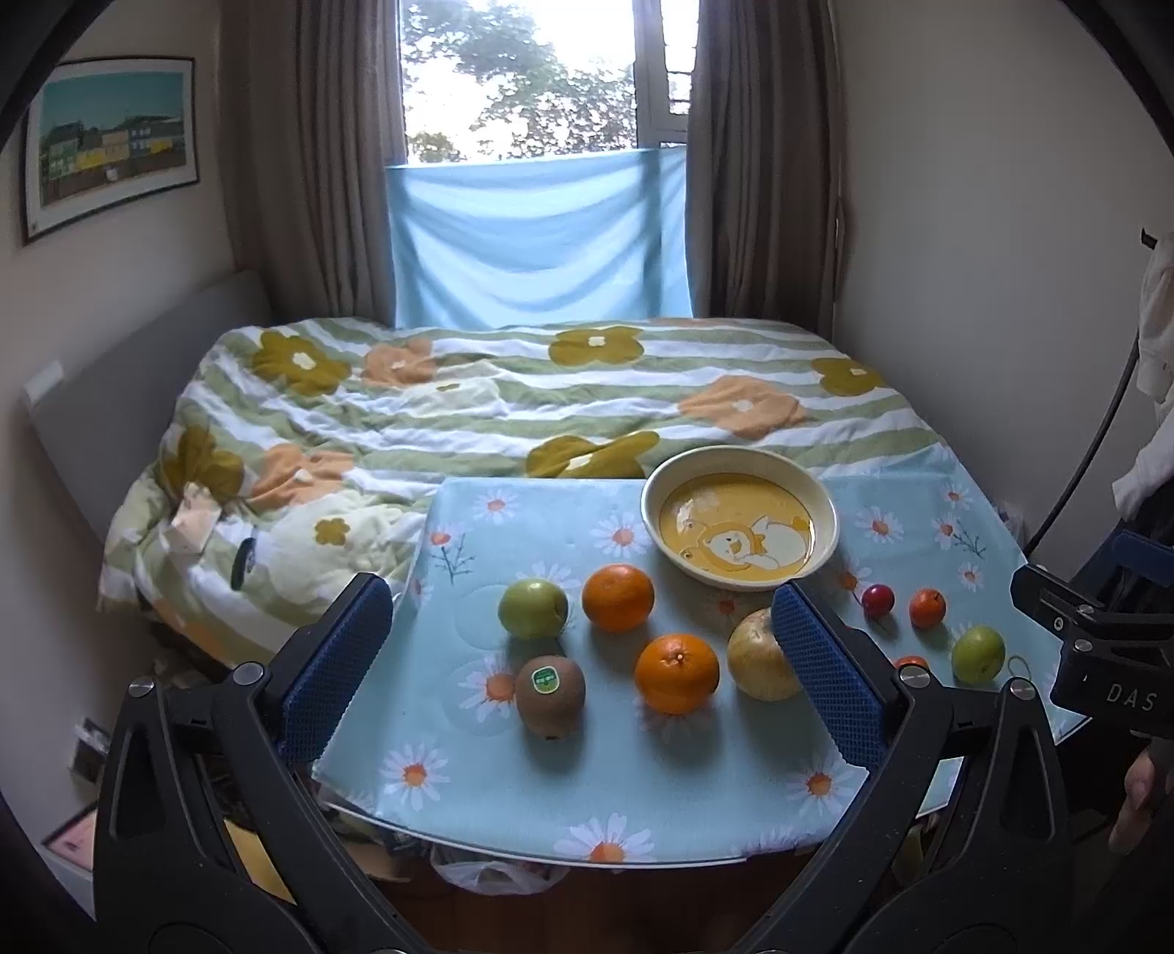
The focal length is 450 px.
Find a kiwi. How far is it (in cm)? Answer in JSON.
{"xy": [548, 687], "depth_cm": 27.5}
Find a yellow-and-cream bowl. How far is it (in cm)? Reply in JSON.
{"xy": [739, 518], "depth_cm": 43.7}
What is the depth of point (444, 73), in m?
1.148
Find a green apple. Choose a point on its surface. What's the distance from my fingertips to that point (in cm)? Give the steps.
Where the fingertips would meet: at (583, 566), depth ≈ 13.1 cm
Green apple: at (532, 610), depth ≈ 32.1 cm
Ahead = object depth − fingertip depth = 32.1 − 13.1 = 19.0 cm
Right of the fingertips ≈ -3.9 cm
Down from the fingertips ≈ 8.6 cm
Straight-line distance = √(ahead² + right² + down²) = √(19.0² + (-3.9)² + 8.6²) = 21.2 cm
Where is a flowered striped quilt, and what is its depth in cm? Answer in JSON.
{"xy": [323, 432], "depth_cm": 95.7}
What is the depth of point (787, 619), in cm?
10.0
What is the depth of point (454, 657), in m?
0.332
